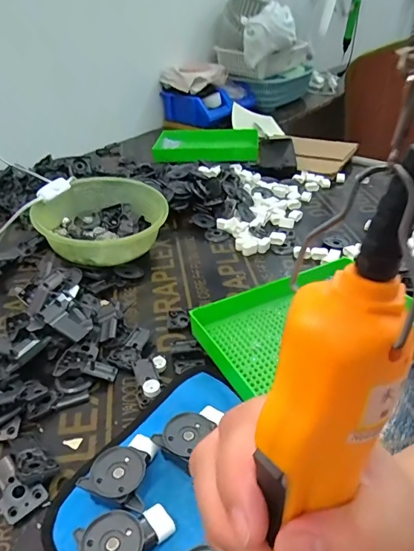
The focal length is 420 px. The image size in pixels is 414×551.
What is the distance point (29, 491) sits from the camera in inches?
13.45

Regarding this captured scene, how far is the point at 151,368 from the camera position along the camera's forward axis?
446 mm

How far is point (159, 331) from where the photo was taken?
50.8cm

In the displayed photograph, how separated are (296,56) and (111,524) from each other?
53.50 inches

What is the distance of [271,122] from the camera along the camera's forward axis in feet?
3.887

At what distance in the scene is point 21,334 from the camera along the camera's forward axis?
1.530 feet

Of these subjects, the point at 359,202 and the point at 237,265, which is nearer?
the point at 237,265

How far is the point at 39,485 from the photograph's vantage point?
34.6 cm

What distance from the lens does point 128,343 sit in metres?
0.484

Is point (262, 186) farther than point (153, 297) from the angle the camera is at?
Yes

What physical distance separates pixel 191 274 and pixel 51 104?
1.276 metres

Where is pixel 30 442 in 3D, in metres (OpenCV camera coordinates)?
(-0.162, 0.153, 0.384)

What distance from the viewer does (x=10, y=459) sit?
363mm

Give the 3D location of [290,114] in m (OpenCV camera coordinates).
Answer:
(0.269, -0.518, 1.354)

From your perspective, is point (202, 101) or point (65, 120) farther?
point (65, 120)

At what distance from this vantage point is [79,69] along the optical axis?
4.805 feet

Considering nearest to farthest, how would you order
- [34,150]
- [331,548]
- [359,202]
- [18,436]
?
[331,548] → [18,436] → [359,202] → [34,150]

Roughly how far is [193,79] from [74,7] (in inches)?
21.87

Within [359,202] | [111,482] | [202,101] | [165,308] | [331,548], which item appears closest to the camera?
[331,548]

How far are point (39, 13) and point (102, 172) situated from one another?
84.3cm

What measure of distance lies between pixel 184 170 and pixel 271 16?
22.84 inches

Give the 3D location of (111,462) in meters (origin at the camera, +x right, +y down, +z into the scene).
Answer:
(-0.077, 0.152, 0.337)

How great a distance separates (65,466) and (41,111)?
1.517 m
